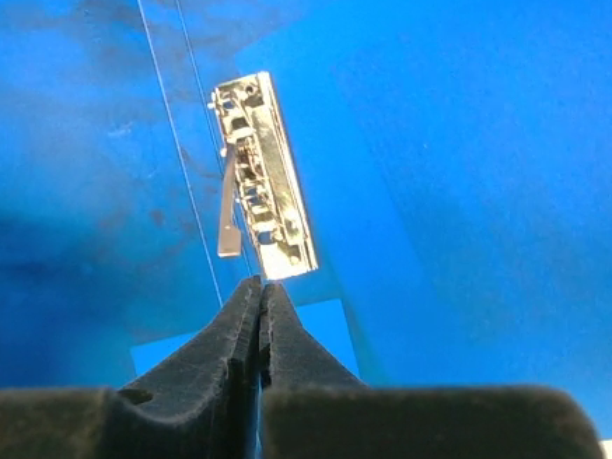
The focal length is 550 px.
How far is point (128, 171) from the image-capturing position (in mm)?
275

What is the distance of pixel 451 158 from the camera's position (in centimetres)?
27.4

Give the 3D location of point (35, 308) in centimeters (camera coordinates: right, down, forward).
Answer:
(-14.3, 4.2, 28.3)

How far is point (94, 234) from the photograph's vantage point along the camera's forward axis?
0.28 metres

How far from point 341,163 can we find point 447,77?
0.217 feet

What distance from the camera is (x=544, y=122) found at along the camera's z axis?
0.27 meters

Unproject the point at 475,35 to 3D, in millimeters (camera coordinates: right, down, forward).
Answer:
(82, -94, 268)

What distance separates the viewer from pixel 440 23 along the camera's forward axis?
267 millimetres

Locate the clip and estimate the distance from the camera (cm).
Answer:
[266, 174], 27.5 cm

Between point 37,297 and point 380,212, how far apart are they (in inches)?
7.25

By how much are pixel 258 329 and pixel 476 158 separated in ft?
0.64

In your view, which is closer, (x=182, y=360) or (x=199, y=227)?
(x=182, y=360)

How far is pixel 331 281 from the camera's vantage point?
0.28 m

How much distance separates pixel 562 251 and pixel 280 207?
14.3 centimetres

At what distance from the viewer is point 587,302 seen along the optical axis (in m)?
0.28

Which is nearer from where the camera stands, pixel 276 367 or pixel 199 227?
pixel 276 367

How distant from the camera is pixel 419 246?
0.28 metres
